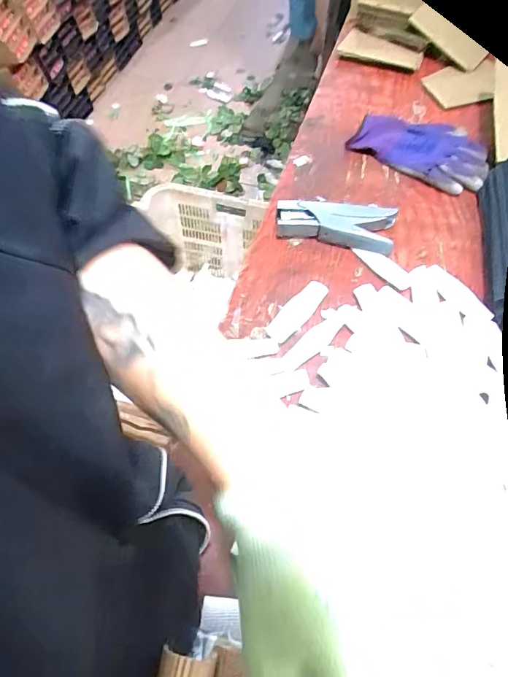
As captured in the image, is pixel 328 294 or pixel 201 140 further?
pixel 201 140

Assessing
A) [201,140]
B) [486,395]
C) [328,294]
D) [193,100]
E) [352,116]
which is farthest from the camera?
[193,100]

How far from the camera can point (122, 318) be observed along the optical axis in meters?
0.23

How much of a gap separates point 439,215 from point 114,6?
6.977 feet

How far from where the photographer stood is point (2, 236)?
0.581 feet

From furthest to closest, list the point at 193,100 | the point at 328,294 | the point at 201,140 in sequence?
the point at 193,100 → the point at 201,140 → the point at 328,294

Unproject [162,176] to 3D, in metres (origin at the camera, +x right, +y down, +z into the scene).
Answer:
(-0.400, -0.710, 1.954)

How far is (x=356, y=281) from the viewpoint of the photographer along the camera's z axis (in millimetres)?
541

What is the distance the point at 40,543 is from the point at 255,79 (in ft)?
9.12

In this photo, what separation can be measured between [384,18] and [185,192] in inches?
27.85

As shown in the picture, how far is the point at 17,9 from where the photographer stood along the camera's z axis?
62.42 inches

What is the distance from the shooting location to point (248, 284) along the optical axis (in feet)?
1.77

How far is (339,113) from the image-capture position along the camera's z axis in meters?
0.73

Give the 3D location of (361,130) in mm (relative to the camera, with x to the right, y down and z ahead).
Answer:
(163, -314, 676)

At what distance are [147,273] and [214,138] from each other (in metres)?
1.91

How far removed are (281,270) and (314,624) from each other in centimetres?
43.2

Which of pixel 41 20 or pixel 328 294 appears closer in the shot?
pixel 328 294

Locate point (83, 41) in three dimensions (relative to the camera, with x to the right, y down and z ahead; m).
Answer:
(-0.702, -1.222, 1.840)

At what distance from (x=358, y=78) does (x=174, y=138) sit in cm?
139.0

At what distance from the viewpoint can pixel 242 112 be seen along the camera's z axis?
6.904ft

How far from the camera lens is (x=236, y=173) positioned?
6.126ft

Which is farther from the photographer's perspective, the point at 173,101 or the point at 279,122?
the point at 173,101

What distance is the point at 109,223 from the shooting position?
24.7cm
